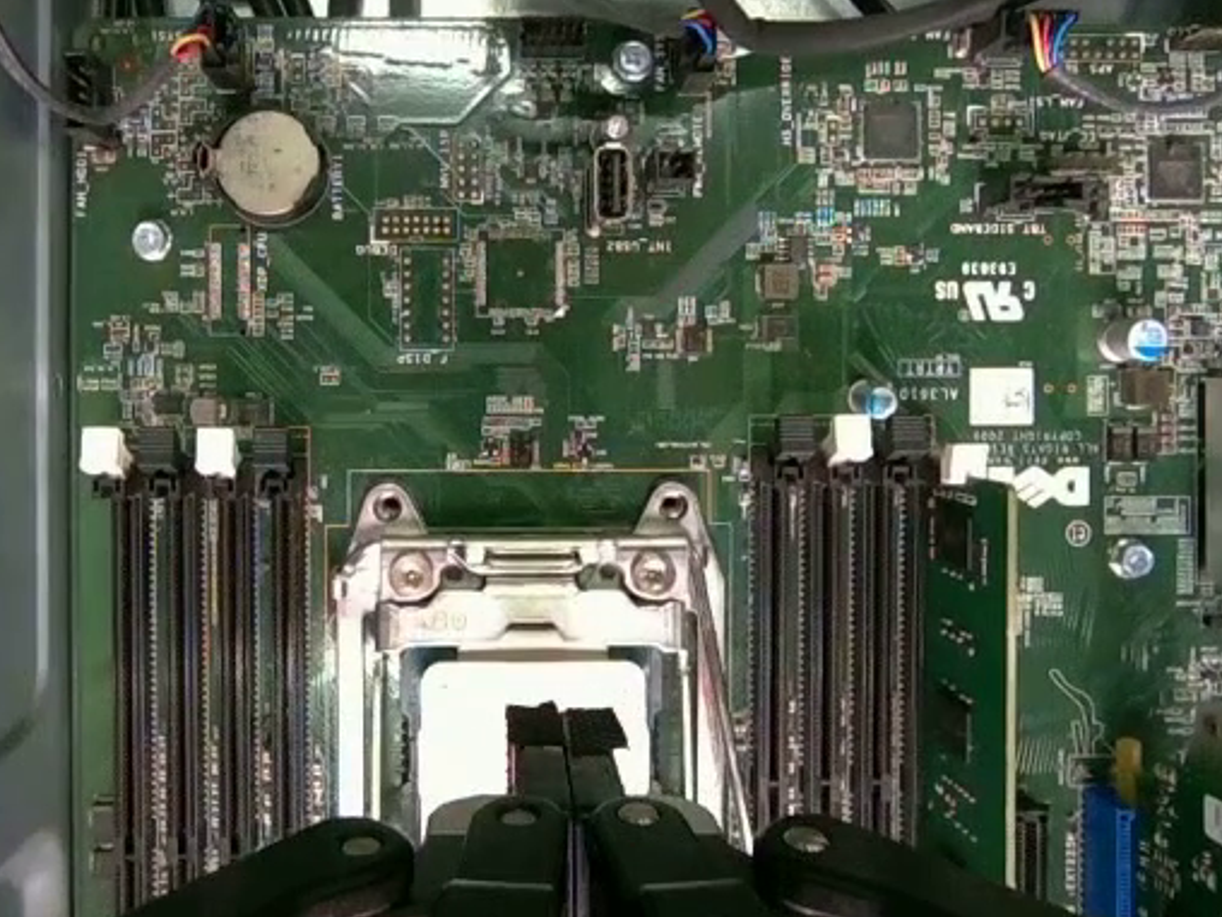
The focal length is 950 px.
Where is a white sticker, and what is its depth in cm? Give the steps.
Position in the image: (999, 391)
Opposite edges: (970, 397), (1033, 397)
Apparent size = 1033 - 970 = 63 px
True size: about 1.3 cm
Depth = focal length * true size / apparent size = 950 * 1.3 / 63 = 19.6 cm
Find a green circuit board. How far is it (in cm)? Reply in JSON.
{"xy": [915, 222], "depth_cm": 18.9}
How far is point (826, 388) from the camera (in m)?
0.189
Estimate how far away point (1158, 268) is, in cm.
19.0
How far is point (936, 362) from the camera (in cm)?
18.9
